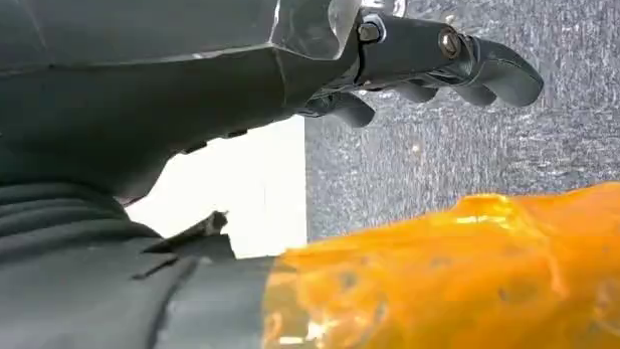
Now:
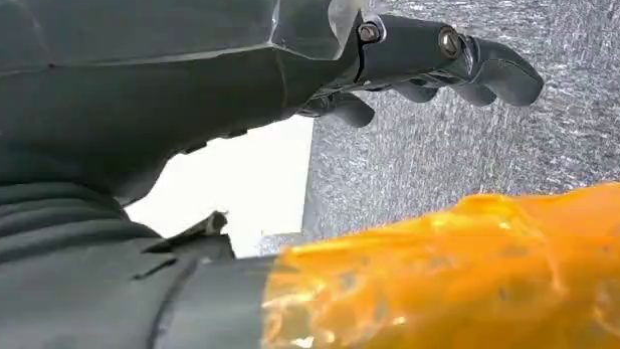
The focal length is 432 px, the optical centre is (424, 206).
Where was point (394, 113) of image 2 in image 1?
[381, 193]
